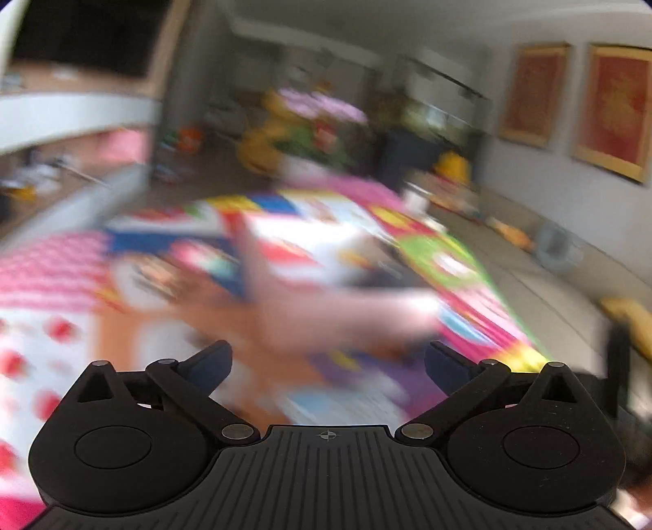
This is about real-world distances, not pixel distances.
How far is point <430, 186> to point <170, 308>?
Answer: 2.188 m
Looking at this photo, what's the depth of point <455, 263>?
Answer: 0.697 m
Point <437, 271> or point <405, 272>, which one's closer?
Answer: Point <405, 272>
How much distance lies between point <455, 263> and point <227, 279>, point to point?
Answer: 0.546 m
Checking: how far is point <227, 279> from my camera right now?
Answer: 0.368 m
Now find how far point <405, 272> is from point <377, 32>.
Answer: 4.793 m
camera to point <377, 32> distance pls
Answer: 3.519 m
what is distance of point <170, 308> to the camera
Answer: 0.287 m
